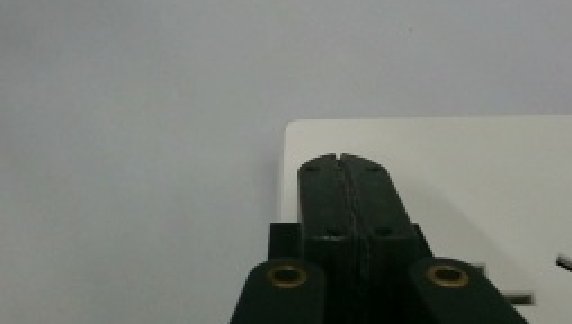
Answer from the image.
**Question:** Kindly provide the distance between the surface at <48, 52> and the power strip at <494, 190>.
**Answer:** approx. 165 millimeters

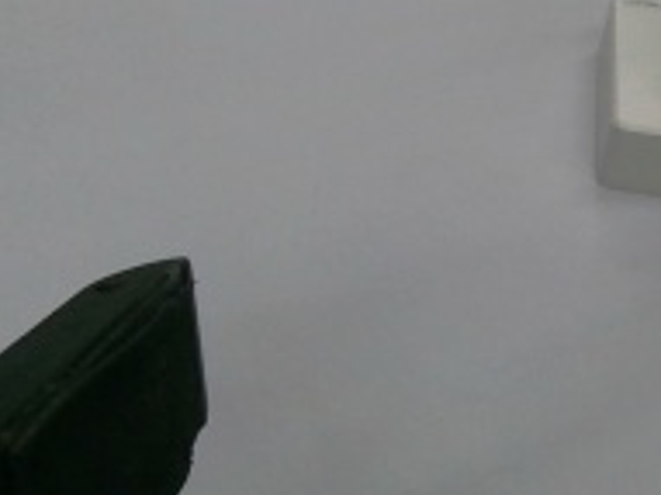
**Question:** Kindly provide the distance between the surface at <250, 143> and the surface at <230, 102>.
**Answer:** approx. 25 millimeters

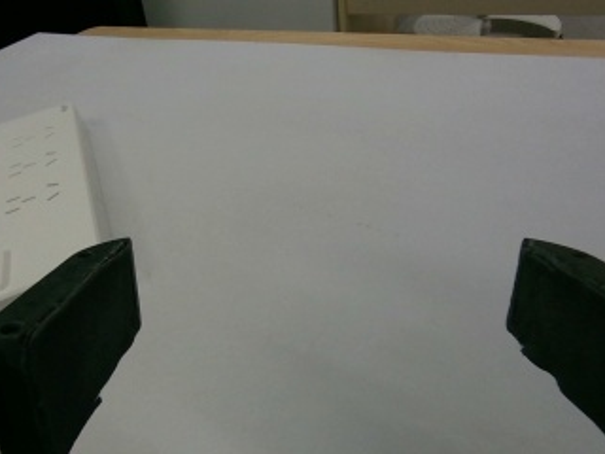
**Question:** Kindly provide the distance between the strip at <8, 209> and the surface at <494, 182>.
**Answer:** approx. 275 millimeters

